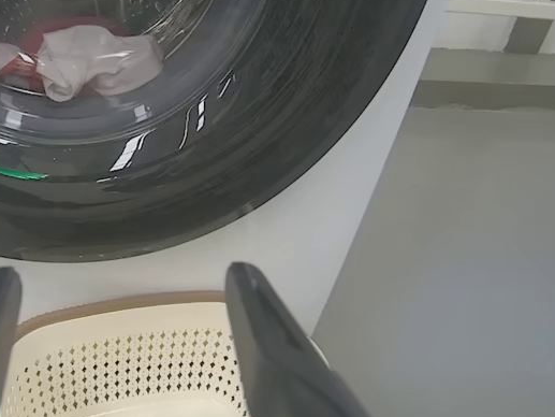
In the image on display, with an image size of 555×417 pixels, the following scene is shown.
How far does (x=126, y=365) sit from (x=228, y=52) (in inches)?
13.76

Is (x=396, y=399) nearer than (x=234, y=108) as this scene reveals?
No

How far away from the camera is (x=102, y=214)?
41.7 centimetres

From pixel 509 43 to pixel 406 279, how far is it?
104.6cm

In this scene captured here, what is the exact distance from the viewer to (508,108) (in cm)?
158.3

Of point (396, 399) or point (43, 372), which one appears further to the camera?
point (396, 399)

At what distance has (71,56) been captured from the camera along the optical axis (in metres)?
0.456

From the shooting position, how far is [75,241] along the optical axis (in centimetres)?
42.0

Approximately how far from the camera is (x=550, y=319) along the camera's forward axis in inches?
35.82

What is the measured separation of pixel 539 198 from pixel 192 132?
98.1 centimetres

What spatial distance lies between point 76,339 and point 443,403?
46.5cm

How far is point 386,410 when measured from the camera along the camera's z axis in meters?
0.682

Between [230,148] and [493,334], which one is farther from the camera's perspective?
[493,334]

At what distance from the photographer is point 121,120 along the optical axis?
1.483ft

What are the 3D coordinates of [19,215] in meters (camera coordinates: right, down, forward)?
(-0.205, 0.005, 0.393)

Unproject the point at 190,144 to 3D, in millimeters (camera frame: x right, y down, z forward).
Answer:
(-70, -52, 432)

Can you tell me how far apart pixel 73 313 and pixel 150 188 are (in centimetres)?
17.0

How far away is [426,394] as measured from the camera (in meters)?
0.719

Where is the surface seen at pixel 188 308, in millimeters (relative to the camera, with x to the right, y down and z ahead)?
(-92, 108, 552)

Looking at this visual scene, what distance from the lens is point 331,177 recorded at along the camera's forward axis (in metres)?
0.526

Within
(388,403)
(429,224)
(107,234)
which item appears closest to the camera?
(107,234)

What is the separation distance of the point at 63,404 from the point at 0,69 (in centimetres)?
36.4

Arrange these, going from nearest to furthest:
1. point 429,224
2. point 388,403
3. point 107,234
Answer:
point 107,234
point 388,403
point 429,224
